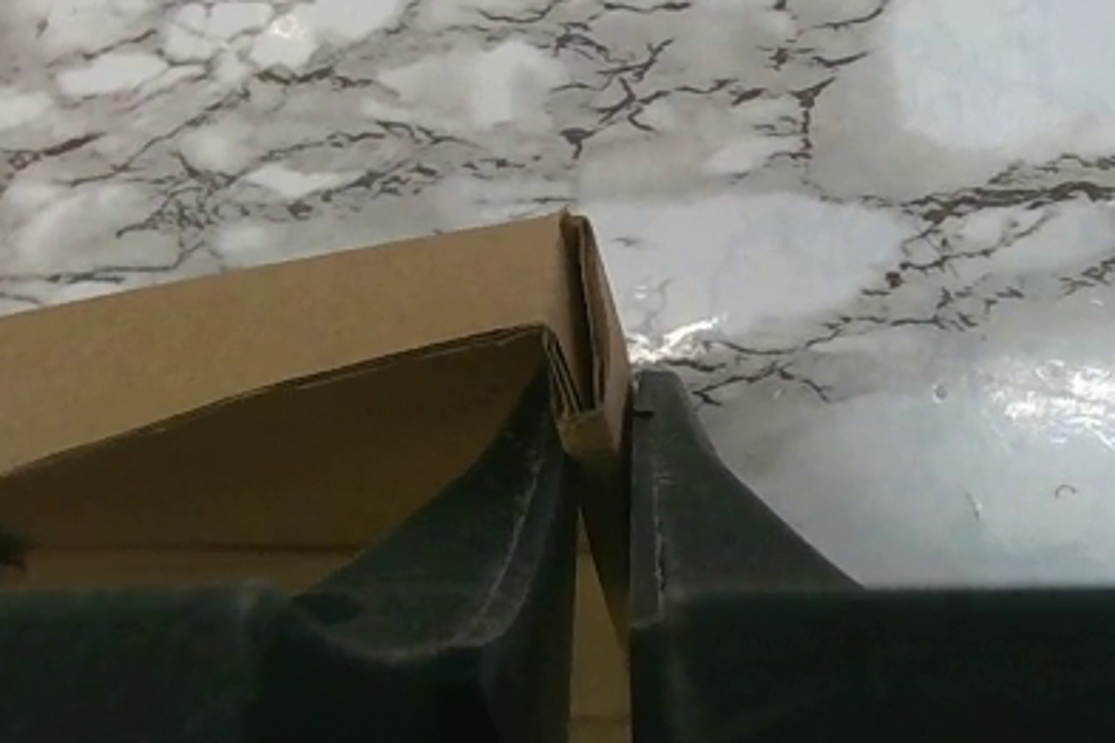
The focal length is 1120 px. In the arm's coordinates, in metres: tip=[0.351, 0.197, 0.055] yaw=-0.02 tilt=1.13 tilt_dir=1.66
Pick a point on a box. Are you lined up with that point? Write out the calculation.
Box: at (134, 412)
Going straight down, the gripper lands at: (611, 402)
Gap right in the image: about -0.047 m
Gap up in the image: about -0.004 m
Image right, in the arm's axes = (cos(yaw), sin(yaw)) = (cos(-0.02), sin(-0.02)) = (1.000, -0.020)
Image up, in the arm's axes = (-sin(yaw), cos(yaw)) = (0.020, 1.000)
Move = gap right * image right + gap up * image up = -0.047 * (1.000, -0.020) + (-0.004) * (0.020, 1.000) = (-0.047, -0.003) m
Goal = tip + move = (0.351, 0.197) + (-0.047, -0.003) = (0.304, 0.194) m
Distance to move = sqrt((-0.047)^2 + (-0.003)^2) = 0.047 m
Lined up (within 0.02 m)? 0.047 >= 0.02, so no
